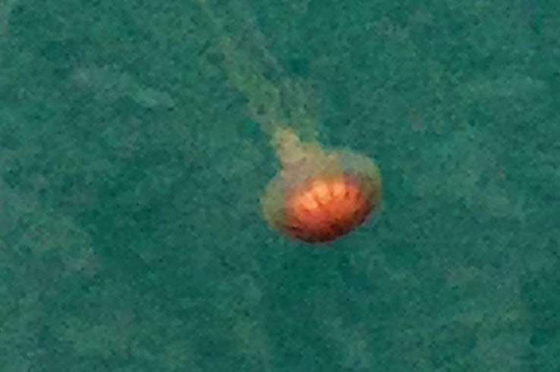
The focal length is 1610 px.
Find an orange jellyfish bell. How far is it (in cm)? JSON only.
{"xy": [319, 191], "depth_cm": 390.5}
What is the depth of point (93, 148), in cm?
434.6
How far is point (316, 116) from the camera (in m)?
4.346
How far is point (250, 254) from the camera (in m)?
4.372
